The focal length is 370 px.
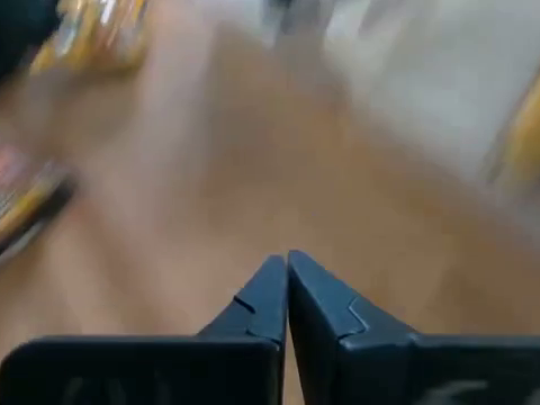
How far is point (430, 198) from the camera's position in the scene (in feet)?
0.81

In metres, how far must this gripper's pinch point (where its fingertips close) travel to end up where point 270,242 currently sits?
0.15

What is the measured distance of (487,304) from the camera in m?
0.21

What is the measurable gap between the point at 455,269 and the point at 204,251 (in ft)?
0.54

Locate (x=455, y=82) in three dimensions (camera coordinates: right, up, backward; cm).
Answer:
(13.6, 8.8, -27.5)

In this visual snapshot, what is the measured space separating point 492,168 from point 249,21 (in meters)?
0.27

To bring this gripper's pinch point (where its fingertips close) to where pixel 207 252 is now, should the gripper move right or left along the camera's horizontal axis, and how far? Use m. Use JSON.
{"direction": "left", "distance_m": 0.050}

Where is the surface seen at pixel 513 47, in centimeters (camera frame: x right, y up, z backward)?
(17.6, 11.2, -27.1)

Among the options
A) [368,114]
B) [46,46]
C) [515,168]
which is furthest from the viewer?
[46,46]

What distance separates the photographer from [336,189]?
0.26 meters

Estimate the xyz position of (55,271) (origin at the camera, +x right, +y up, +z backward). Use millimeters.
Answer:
(-174, -56, -285)

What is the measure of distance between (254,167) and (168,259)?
0.319ft

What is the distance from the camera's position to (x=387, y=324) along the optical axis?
0.06 metres

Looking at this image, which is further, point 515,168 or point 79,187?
point 79,187

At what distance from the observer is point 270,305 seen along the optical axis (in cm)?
7.0

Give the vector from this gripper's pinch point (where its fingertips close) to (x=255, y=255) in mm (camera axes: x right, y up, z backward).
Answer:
(-15, -19, -145)

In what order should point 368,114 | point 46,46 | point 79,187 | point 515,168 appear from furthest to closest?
point 46,46
point 79,187
point 368,114
point 515,168

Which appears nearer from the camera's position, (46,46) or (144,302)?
(144,302)

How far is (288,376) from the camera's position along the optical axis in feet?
0.70

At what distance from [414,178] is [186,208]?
6.65 inches

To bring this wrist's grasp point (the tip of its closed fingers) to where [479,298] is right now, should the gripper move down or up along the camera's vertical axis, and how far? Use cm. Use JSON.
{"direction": "down", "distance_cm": 3.6}

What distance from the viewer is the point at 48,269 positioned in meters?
0.29

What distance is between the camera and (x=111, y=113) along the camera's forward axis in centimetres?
36.0

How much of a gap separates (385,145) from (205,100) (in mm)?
168

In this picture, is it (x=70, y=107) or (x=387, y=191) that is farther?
(x=70, y=107)

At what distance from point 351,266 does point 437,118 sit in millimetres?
123

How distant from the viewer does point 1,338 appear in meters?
0.27
